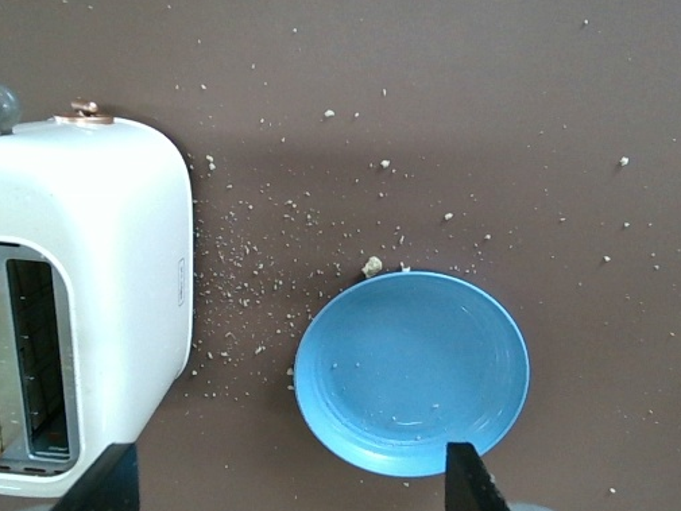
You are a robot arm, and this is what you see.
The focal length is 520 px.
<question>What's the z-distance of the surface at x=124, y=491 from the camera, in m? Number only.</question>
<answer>0.14</answer>
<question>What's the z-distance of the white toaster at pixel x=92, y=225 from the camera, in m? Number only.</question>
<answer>0.27</answer>
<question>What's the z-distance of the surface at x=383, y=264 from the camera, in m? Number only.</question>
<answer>0.43</answer>
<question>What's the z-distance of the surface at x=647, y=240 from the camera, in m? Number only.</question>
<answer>0.42</answer>
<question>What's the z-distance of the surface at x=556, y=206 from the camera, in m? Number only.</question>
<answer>0.42</answer>
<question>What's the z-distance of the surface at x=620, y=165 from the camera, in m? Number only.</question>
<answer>0.41</answer>
